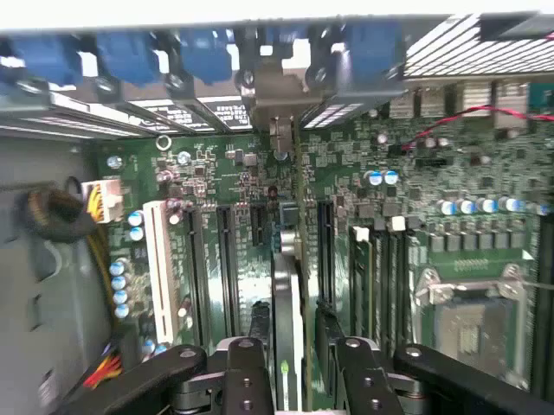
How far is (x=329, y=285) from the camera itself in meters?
0.214

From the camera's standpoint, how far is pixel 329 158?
20.9 centimetres

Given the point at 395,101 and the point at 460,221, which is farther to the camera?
the point at 460,221

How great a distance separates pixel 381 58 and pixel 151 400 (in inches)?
4.09

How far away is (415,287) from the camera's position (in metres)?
0.221

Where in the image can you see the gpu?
(287,295)

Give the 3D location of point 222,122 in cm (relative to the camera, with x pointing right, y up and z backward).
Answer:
(-2.6, 4.3, -16.3)

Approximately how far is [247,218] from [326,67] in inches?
5.06

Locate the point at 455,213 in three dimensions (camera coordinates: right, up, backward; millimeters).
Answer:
(114, -1, -215)

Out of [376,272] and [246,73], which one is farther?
[376,272]

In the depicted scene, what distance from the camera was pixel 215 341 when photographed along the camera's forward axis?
22.1 cm

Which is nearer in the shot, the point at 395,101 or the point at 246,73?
the point at 246,73

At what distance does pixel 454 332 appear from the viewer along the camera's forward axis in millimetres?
225

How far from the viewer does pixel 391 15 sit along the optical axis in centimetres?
5.7

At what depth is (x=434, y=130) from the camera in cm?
20.5

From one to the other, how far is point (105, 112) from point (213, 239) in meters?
0.109

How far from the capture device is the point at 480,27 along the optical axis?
7.8cm
